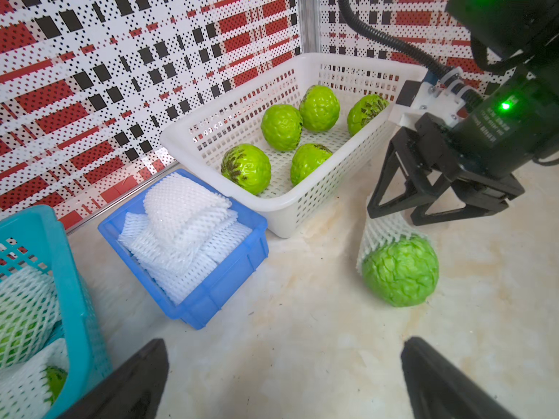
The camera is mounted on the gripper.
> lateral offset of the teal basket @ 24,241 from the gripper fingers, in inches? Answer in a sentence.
In the left-right direction, the teal basket @ 24,241 is displaced from the claw by 12.0 in to the left.
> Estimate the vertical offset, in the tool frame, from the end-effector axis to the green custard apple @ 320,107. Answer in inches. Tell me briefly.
Move the gripper 2.0 in up.
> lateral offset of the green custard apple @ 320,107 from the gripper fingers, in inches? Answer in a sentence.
In the left-right direction, the green custard apple @ 320,107 is displaced from the claw by 2.5 in to the right.
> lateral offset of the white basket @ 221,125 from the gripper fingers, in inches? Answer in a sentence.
In the left-right direction, the white basket @ 221,125 is displaced from the claw by 4.2 in to the left.
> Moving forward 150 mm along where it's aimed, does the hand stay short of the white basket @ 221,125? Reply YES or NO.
YES
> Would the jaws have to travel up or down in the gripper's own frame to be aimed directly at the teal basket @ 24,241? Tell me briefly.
It's down.
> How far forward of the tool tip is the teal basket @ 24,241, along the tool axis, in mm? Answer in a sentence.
The forward offset of the teal basket @ 24,241 from the gripper's fingertips along the gripper's axis is 178 mm.
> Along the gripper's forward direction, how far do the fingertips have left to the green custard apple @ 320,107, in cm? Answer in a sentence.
The fingertips would draw even with the green custard apple @ 320,107 after a forward move of 40.1 cm.
